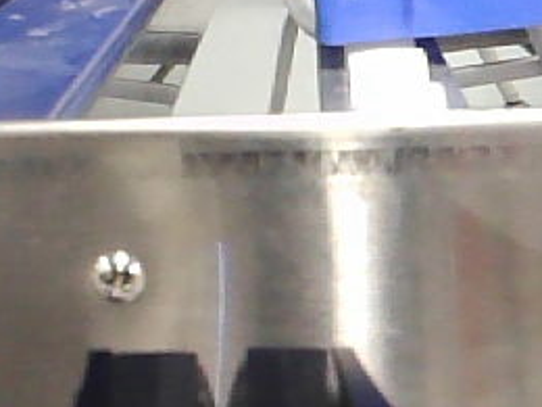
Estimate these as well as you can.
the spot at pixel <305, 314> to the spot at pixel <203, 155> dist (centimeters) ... 3.5
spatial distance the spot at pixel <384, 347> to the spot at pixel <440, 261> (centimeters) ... 1.9
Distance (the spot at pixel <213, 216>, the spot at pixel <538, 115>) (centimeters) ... 6.1
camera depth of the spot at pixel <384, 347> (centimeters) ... 19.5
